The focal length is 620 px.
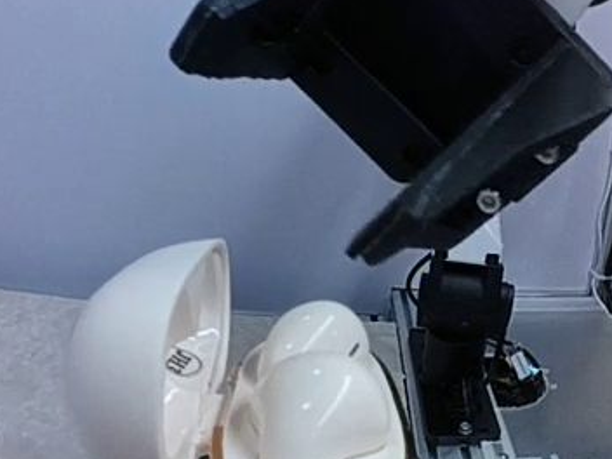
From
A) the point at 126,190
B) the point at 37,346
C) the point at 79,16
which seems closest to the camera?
the point at 37,346

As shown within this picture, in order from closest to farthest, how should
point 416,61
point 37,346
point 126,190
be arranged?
point 416,61 → point 37,346 → point 126,190

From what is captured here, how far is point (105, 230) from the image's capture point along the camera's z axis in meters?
0.81

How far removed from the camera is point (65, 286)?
0.85 m

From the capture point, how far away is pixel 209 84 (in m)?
0.73

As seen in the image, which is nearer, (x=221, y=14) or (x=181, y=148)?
(x=221, y=14)

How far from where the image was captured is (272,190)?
2.555 ft

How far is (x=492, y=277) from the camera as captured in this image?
552 mm

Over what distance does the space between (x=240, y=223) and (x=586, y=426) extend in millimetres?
486

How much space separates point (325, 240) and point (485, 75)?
64.8 centimetres

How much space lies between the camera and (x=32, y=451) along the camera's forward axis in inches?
19.20

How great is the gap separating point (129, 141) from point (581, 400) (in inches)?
24.32

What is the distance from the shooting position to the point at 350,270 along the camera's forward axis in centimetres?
81.1

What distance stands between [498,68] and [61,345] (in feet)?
2.05

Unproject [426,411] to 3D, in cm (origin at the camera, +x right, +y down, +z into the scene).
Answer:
(11.3, 17.2, 55.7)

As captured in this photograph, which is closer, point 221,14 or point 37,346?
point 221,14

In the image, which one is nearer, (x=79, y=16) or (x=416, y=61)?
(x=416, y=61)

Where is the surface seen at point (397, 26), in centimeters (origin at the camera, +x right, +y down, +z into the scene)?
(2.5, -5.5, 15.9)

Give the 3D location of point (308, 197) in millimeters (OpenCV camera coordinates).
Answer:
(3, -41, 780)

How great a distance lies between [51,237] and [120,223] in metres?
0.11

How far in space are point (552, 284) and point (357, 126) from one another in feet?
2.35

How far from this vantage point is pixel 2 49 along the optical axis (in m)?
0.73

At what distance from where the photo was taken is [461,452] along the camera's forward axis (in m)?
0.52
